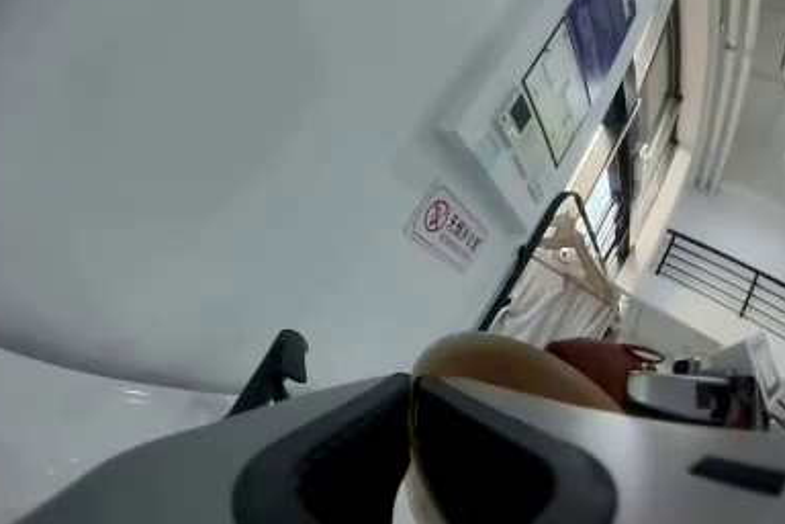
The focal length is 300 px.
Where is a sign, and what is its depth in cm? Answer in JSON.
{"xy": [440, 224], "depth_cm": 61.5}
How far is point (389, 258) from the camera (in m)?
0.562
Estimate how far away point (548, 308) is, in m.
1.043
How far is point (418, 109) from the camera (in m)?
0.477
